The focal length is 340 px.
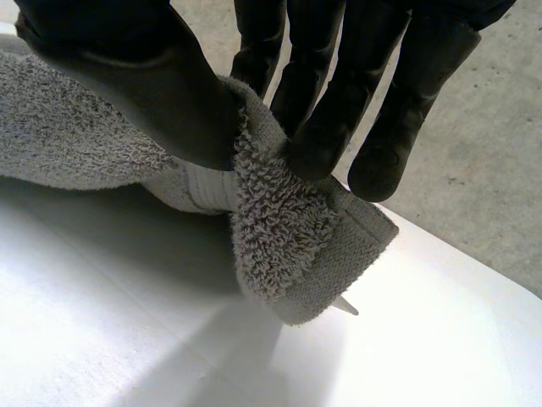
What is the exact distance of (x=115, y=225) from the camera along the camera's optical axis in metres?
0.271

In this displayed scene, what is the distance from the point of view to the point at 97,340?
0.615 ft

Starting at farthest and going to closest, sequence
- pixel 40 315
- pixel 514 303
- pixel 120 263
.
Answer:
pixel 514 303, pixel 120 263, pixel 40 315

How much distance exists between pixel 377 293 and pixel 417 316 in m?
0.047

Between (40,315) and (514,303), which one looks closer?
(40,315)

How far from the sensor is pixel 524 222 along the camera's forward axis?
0.574 meters

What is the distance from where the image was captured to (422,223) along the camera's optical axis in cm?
64.8

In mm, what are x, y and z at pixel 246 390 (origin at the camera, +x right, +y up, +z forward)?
(-13, -116, 202)

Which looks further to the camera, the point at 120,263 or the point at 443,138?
the point at 443,138

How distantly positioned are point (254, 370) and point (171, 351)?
2.18 inches

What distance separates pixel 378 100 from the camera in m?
0.631

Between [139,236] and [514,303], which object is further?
[514,303]

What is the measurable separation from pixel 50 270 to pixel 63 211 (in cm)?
6.2

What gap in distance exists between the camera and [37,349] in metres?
0.171

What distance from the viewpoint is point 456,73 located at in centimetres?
57.0

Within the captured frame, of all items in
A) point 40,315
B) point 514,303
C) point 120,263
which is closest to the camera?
point 40,315

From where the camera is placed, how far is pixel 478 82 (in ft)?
1.836

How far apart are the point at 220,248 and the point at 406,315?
20.8 cm

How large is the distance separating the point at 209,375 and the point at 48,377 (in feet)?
0.276

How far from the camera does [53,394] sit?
157 mm

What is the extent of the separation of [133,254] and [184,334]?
0.249 ft

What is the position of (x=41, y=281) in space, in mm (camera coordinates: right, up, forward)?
(-139, -49, 203)

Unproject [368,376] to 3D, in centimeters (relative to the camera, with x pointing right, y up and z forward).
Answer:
(7.6, -13.3, 25.0)
